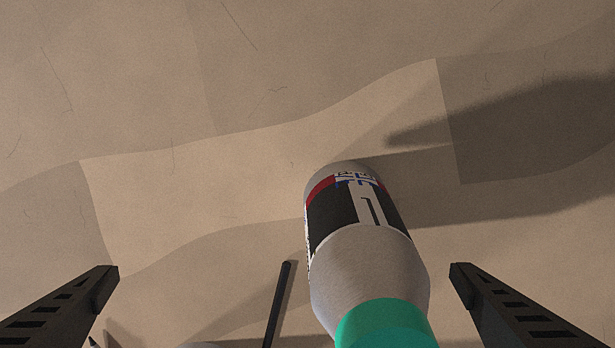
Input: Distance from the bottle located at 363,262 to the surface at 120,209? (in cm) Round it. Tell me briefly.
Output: Estimated: 14 centimeters.
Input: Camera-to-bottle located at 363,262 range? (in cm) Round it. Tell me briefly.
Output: Roughly 15 centimeters from the viewpoint.
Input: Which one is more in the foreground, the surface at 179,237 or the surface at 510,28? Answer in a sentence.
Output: That's the surface at 510,28.
